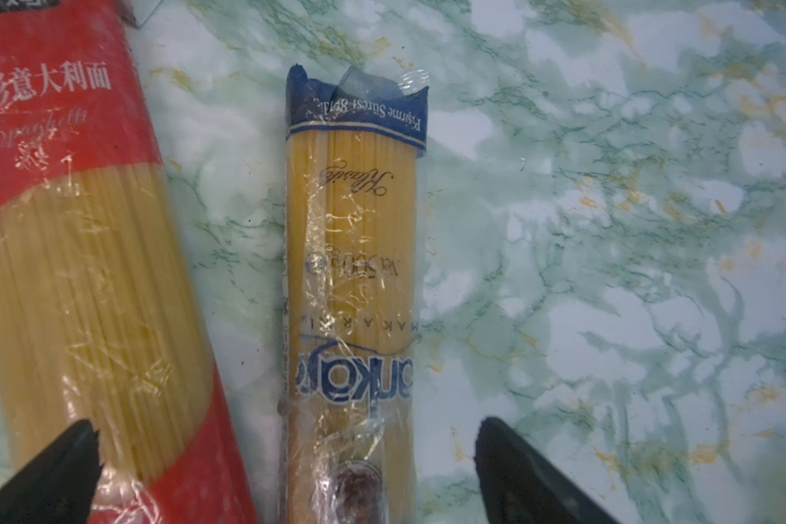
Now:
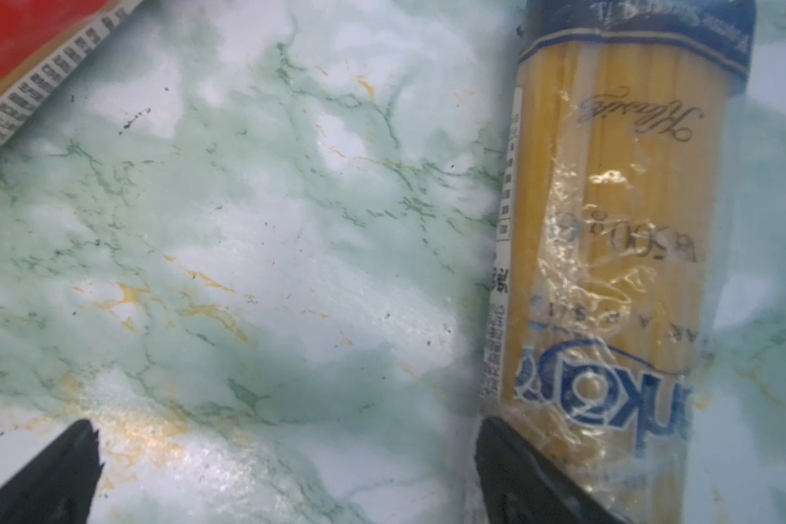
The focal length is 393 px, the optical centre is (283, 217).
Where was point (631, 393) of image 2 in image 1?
[364, 373]
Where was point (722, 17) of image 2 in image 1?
[401, 109]
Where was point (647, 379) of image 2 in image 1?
[373, 361]
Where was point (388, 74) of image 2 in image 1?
[192, 153]
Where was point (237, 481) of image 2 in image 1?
hidden
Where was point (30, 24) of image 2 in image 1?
moved
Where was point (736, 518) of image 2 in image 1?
[468, 445]
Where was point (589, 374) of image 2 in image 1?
[337, 366]
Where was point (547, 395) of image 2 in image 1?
[314, 387]
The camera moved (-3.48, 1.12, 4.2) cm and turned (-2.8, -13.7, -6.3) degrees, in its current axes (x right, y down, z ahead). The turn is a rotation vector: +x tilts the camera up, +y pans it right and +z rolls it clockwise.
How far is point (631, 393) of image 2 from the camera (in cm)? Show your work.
In image 1: (364, 373)
Lens distortion: small, but non-square pixels can throw off triangulation
Estimated depth ≈ 11.3 cm
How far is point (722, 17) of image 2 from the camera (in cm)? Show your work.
In image 1: (401, 109)
Lens distortion: small, but non-square pixels can throw off triangulation
Estimated depth ≈ 12.4 cm
